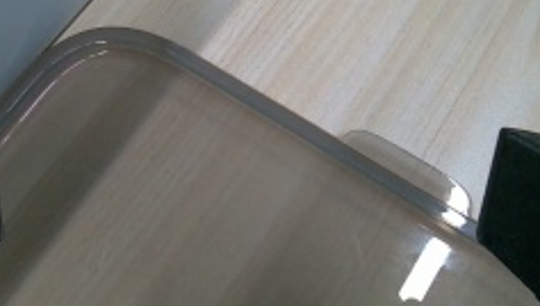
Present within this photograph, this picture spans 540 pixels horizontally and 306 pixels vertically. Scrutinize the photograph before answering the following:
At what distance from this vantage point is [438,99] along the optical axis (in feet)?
0.568

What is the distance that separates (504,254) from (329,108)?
8.4 cm

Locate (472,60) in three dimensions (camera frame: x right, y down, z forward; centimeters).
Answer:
(6.9, -3.2, 18.0)

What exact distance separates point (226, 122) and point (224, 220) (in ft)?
0.106

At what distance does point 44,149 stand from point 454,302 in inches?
5.22

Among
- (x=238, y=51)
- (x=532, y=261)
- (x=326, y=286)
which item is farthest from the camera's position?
(x=238, y=51)

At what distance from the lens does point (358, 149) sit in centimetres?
16.3

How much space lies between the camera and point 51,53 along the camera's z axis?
0.157 metres

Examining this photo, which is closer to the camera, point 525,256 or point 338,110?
point 525,256

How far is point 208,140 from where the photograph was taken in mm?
159

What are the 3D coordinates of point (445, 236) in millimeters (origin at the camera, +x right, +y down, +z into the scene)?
(52, 25, 157)

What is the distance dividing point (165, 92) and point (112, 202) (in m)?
0.040

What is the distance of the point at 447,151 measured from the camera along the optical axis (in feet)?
0.549

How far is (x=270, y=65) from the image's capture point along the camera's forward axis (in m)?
0.170

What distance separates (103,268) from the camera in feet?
0.466

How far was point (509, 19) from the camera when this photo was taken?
0.614 feet

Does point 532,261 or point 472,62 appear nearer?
point 532,261
